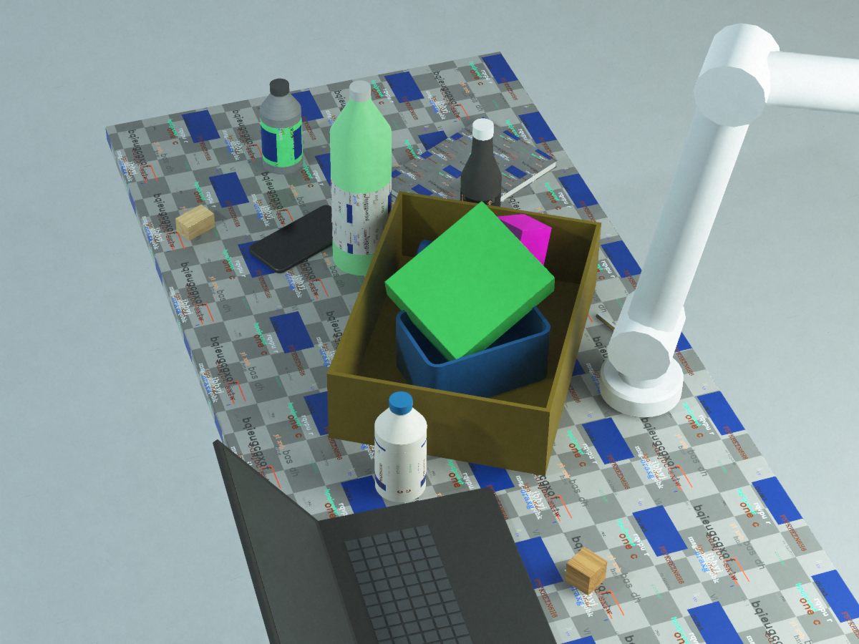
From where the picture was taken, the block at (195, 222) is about 10.1 feet away.
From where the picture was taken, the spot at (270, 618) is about 7.6 feet away.
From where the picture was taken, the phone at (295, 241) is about 10.1 feet away.
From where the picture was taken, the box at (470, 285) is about 9.2 feet away.
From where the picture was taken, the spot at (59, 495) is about 12.2 feet away.
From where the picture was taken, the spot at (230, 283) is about 9.9 feet away.
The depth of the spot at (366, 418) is 9.0 feet.
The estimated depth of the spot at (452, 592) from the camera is 8.4 feet.
